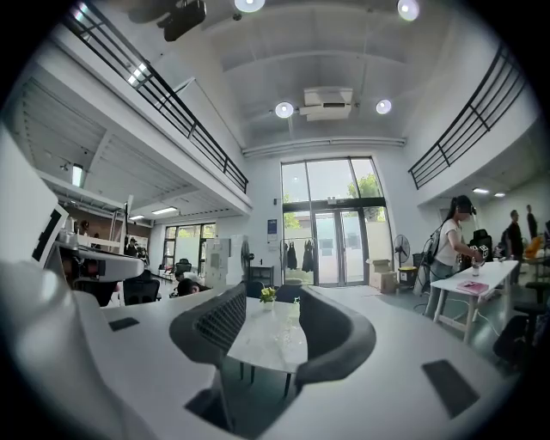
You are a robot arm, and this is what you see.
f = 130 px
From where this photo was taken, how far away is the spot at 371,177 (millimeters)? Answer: 3823 millimeters, roughly.
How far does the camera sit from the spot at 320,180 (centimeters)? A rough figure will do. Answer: It's 418 centimeters away.
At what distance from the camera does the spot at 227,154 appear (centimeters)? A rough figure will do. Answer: Maybe 340 centimeters.
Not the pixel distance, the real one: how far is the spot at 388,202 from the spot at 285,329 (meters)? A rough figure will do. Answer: Around 4.71 meters.
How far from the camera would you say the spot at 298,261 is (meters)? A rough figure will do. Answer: I'd estimate 3.57 meters.
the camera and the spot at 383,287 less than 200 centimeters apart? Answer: nope
